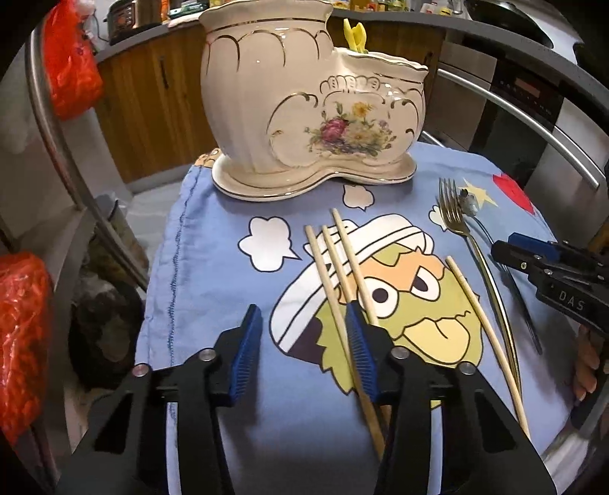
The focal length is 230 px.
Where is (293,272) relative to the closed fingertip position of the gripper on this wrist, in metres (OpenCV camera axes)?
(-0.007, -0.022, 0.017)

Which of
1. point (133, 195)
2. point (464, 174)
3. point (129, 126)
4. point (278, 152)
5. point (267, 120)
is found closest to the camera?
point (267, 120)

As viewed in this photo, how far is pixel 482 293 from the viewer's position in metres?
0.138

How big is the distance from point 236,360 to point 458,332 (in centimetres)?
13.1

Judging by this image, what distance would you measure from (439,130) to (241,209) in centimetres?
66.7

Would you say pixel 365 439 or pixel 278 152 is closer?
pixel 365 439

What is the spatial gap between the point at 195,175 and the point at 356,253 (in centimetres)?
16.4

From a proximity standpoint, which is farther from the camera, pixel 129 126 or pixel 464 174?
pixel 129 126

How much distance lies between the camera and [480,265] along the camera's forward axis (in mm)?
150

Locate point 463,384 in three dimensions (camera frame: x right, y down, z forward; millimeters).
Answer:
(53, 44, 55)

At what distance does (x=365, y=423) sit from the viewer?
9.2 centimetres

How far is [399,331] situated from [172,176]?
3.978 feet

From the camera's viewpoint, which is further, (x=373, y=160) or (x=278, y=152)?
(x=373, y=160)

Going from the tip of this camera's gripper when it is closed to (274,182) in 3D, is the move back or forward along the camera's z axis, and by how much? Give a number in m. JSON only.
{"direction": "forward", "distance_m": 0.030}

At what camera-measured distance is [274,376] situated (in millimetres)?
107

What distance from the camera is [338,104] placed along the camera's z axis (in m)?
0.125

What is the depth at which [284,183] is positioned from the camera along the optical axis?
0.163m

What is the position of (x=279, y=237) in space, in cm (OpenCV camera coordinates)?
(-1.8, -1.0, 16.3)

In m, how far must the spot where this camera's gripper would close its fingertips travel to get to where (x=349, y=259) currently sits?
0.048

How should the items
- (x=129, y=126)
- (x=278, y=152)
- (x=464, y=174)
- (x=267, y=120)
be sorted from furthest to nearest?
(x=129, y=126), (x=464, y=174), (x=278, y=152), (x=267, y=120)

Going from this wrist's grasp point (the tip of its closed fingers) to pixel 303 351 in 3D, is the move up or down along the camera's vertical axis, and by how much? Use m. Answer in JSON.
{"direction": "down", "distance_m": 0.018}

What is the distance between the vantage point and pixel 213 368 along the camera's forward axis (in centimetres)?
7.2

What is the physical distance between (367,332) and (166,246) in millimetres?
142

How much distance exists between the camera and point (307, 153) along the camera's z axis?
14.9cm

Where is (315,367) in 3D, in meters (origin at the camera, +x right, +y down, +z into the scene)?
(0.005, 0.060, 0.111)

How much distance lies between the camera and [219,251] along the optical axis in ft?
0.500

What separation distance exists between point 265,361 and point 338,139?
14.7 cm
